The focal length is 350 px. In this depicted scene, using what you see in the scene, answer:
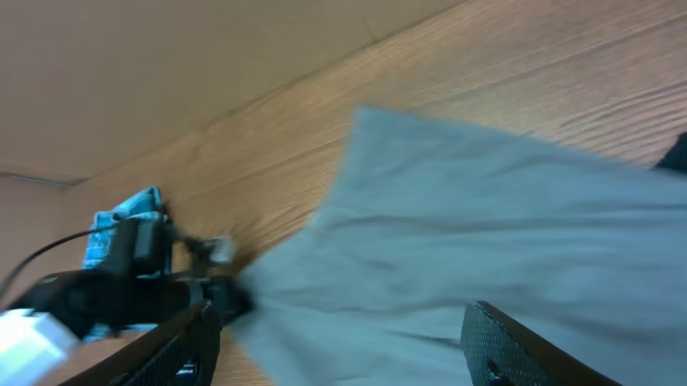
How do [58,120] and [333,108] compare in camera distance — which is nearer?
[333,108]

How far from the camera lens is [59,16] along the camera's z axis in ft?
1.580

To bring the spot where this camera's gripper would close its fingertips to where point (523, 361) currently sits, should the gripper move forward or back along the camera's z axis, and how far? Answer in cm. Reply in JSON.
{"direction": "back", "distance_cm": 2.9}

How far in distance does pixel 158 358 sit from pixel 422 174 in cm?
47.5

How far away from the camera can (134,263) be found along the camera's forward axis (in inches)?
15.78

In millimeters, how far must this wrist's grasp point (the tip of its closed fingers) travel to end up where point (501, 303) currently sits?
391

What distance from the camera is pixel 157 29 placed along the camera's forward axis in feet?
1.718

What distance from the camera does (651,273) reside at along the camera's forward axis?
0.360 m

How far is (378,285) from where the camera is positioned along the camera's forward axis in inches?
19.36

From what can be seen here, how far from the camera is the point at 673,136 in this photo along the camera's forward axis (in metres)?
0.391

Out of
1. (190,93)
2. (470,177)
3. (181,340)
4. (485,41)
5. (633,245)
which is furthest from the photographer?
(190,93)

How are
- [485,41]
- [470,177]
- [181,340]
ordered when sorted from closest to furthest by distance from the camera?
[181,340] < [470,177] < [485,41]

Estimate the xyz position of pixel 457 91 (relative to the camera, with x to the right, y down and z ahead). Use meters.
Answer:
(0.177, -0.151, 0.523)

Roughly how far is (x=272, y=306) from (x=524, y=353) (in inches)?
21.08

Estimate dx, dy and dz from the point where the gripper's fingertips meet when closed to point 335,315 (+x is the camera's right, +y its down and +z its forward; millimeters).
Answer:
(-7, 146, 412)

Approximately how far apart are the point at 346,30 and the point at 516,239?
41.8 centimetres

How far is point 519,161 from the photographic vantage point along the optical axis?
45.6cm

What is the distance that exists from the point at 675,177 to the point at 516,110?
0.606 feet

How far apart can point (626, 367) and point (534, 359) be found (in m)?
0.415

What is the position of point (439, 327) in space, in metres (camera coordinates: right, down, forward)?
(0.126, 0.173, 0.441)

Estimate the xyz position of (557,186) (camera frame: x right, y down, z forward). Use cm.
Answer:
(26.9, -0.7, 42.8)

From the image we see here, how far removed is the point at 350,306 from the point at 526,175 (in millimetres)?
297

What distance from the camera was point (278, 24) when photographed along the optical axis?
548 mm

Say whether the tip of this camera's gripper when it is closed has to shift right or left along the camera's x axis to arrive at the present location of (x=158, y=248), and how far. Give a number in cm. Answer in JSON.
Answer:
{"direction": "left", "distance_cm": 22.3}

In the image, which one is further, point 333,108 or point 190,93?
point 190,93

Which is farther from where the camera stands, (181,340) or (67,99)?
(67,99)

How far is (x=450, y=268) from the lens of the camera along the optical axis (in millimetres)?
456
